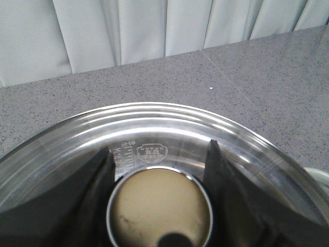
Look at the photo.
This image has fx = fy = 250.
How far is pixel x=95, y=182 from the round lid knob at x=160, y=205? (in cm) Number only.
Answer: 2.6
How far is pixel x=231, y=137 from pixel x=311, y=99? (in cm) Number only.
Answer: 33.1
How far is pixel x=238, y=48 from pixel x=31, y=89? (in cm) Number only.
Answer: 43.1
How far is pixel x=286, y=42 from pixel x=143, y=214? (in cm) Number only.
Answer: 62.0
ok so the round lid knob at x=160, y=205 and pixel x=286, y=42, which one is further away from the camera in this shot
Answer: pixel x=286, y=42
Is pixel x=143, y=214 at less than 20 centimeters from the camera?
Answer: yes
